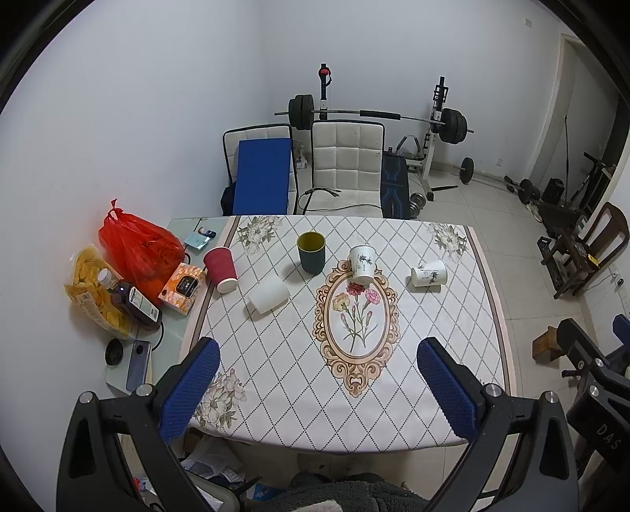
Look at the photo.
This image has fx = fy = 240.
### How far are the surface at 446,245 and the surface at 125,352 from each other in m? Leave out the unit.
1.09

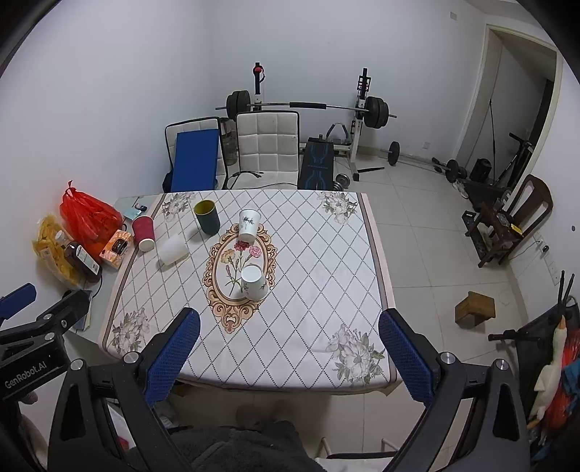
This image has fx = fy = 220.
### How far are the surface at 235,290 and the surface at 419,168 from each other in m? Leave out the unit.
2.79

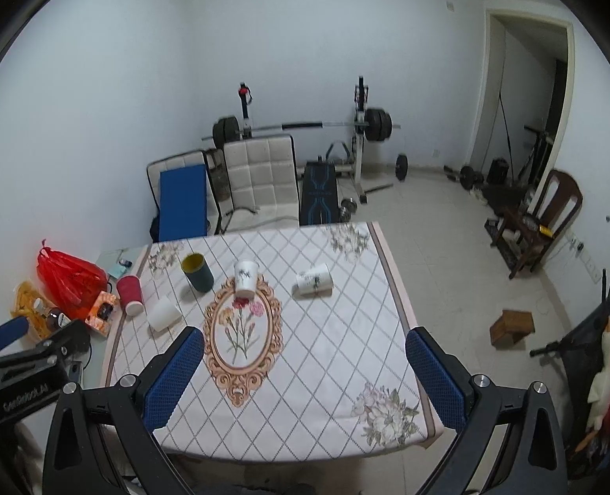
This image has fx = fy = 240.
### How far are the surface at 339,136 and the surface at 144,347 from each other in m? Leave out the unit.
2.37

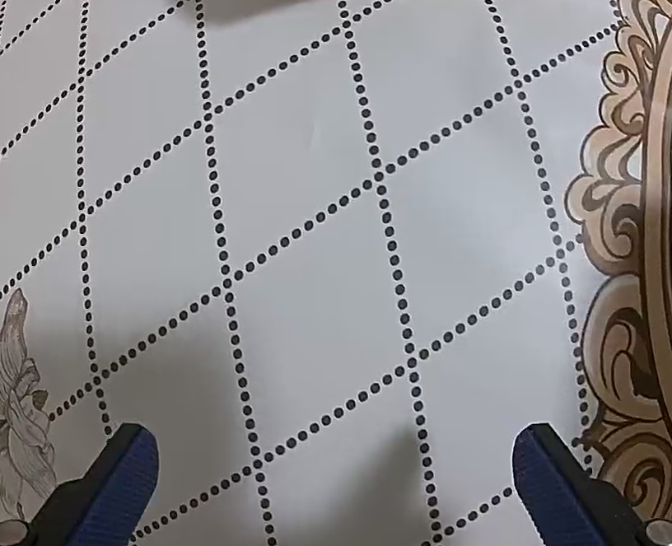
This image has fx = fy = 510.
### How far are the surface at 74,74 and the surface at 609,67 from each other in m? Leave out the unit.
0.35

